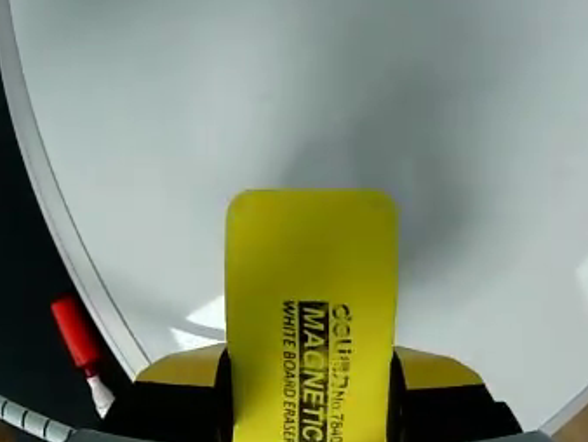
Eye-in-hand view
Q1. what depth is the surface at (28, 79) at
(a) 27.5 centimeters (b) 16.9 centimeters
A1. b

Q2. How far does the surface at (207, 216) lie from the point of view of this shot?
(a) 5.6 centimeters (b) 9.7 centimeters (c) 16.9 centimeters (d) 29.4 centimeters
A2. c

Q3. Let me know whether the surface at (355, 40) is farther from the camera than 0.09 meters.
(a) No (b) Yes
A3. b

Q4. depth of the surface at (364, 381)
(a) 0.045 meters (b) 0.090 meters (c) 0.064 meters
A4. b

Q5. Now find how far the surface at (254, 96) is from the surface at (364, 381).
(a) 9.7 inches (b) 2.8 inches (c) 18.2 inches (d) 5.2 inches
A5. d

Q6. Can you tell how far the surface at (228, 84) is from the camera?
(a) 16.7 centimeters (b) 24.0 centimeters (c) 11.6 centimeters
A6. a

